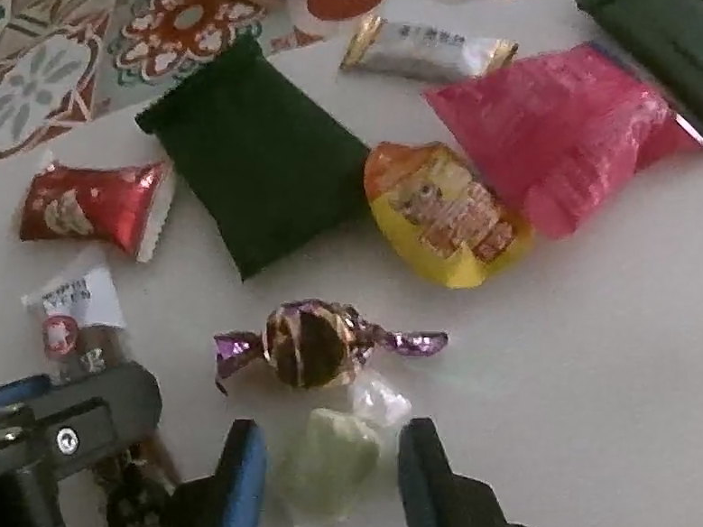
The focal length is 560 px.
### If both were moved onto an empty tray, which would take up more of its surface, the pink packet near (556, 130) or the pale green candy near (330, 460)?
The pink packet

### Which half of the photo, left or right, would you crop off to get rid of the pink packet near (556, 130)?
Right

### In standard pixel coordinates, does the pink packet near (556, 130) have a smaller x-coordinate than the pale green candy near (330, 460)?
No

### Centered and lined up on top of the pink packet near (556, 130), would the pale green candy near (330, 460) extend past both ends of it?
No

